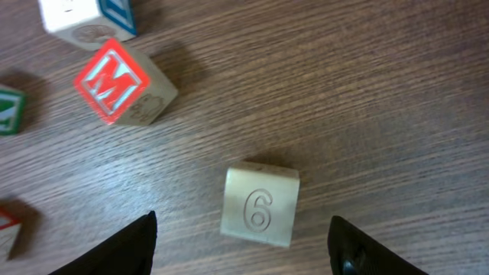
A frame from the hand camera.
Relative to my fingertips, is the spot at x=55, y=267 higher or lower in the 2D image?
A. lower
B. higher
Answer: A
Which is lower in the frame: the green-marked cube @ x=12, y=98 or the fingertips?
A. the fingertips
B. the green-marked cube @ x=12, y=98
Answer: A
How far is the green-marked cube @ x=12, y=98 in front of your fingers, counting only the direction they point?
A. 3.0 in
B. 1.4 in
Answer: A
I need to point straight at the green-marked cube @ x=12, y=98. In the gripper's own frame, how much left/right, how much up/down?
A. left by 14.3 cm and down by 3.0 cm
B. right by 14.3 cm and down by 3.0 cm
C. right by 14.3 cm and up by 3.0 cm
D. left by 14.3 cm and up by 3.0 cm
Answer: D
